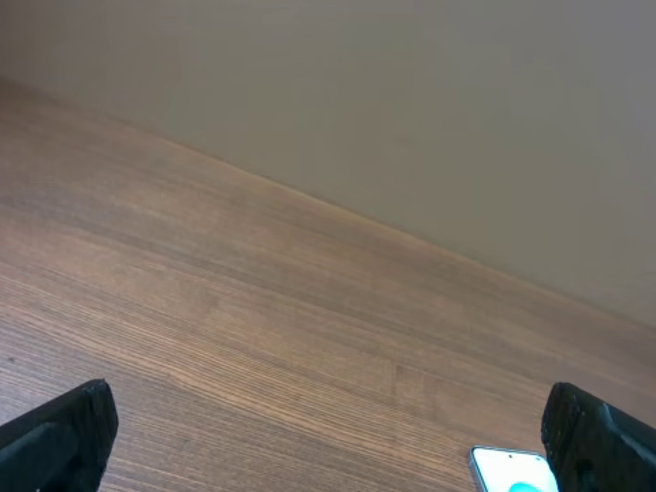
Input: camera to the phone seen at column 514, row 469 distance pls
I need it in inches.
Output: The camera is 12.7 in from the phone seen at column 514, row 469.
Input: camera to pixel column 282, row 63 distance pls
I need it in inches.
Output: The camera is 22.1 in from pixel column 282, row 63.
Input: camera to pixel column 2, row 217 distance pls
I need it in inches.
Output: The camera is 14.8 in from pixel column 2, row 217.
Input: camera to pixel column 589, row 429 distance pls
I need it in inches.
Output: The camera is 3.1 in from pixel column 589, row 429.
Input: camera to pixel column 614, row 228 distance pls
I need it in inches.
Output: The camera is 23.5 in from pixel column 614, row 228.
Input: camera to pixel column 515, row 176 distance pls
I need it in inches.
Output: The camera is 23.0 in from pixel column 515, row 176.
